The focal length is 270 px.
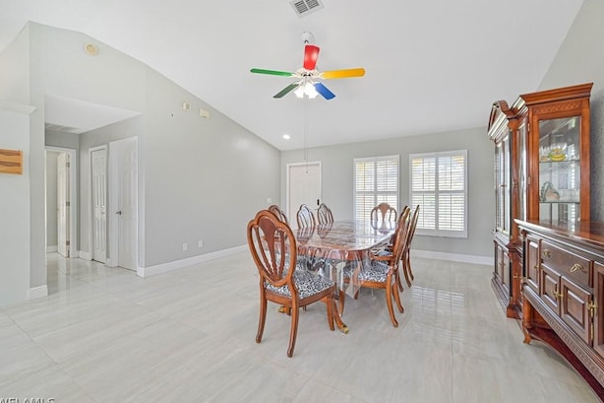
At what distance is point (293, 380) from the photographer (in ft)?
5.60

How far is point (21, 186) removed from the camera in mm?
2984

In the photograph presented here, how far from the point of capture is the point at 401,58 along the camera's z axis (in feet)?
10.4

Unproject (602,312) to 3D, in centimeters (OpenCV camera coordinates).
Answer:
(135, 50, 121)

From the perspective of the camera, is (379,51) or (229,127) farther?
(229,127)

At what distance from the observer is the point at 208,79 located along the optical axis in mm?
4117

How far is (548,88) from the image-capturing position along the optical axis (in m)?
2.95

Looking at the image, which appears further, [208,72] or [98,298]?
[208,72]

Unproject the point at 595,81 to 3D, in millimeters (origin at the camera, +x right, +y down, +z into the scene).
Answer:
(2249, -920, 2069)

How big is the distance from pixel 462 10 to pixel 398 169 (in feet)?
10.0

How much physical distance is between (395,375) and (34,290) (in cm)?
393

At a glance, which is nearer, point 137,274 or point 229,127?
point 137,274

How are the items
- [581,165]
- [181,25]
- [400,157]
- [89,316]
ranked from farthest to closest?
1. [400,157]
2. [181,25]
3. [89,316]
4. [581,165]

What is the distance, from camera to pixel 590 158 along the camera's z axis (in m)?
2.08

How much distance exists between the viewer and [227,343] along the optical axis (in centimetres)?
215

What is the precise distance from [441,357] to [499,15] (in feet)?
9.77

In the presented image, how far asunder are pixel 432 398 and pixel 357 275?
1089 millimetres

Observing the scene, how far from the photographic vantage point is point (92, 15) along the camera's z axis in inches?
120

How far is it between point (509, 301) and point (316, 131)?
13.5ft

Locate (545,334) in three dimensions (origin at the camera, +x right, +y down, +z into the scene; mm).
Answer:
(1829, 999, 2023)

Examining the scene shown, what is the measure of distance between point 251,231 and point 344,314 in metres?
1.38

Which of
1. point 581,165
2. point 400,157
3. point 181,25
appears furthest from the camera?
point 400,157

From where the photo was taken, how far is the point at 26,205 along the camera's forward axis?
302 centimetres
